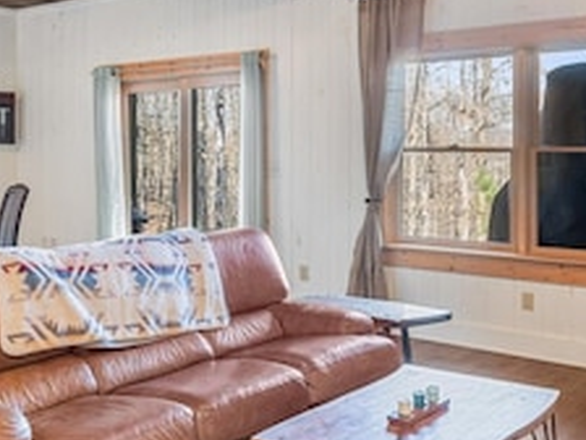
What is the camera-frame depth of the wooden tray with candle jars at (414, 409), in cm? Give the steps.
Edges: (387, 428), (443, 393)
Actual size across the line of sight ~ 20.6 cm
Size in the image = sqrt((443 - 387)**2 + (428 - 393)**2) = 66 px
Focal length ~ 850 px
Depth = focal length * actual size / size in the image = 850 * 20.6 / 66 = 265.3 cm
